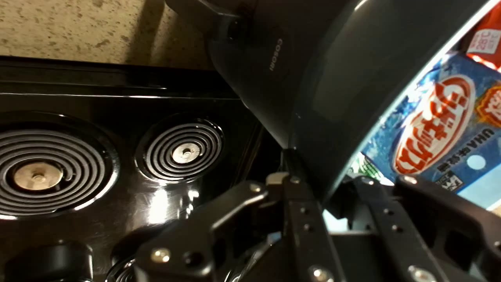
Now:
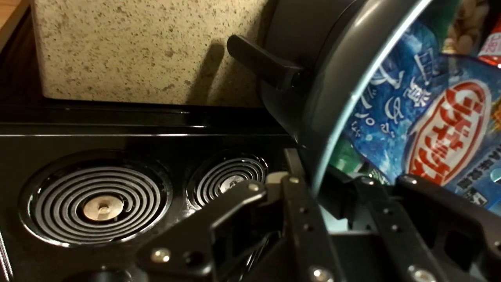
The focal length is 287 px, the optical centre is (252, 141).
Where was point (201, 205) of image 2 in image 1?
[154, 174]
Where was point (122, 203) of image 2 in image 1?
[60, 171]
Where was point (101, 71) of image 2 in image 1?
[16, 21]
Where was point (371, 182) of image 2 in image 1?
on the gripper
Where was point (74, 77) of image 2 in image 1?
out of view
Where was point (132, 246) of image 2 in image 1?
[81, 217]
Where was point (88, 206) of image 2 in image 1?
[19, 174]
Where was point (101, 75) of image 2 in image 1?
[17, 26]
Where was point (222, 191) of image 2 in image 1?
[176, 160]
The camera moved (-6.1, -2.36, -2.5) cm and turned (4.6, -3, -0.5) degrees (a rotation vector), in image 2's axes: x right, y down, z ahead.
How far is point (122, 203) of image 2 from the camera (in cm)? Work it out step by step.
Match in image 1: (60, 171)
Lens distortion: small
Without the rotation = (60, 171) rotated by (-4.6, 3, 0.5) degrees = (79, 192)
Disparity in x = 79 - 122 = -43 px
Pixels from centre = 79 - 252 = -173 px
Depth = (focal length × move right - pixels from centre × move ahead) / disparity = (287 × (-6.1) - (-173) × (-2.5)) / (-43) = (-1750.7 - 432.5) / (-43) = -2183.2 / (-43) = 50.8 cm
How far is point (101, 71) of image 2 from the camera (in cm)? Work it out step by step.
Match in image 1: (16, 21)
Lens distortion: small
Without the rotation = (16, 21) rotated by (-4.6, 3, 0.5) degrees = (47, 50)
Disparity in x = 47 - 101 = -54 px
Pixels from centre = 47 - 252 = -205 px
Depth = (focal length × move right - pixels from centre × move ahead) / disparity = (287 × (-6.1) - (-205) × (-2.5)) / (-54) = (-1750.7 - 512.5) / (-54) = -2263.2 / (-54) = 41.9 cm
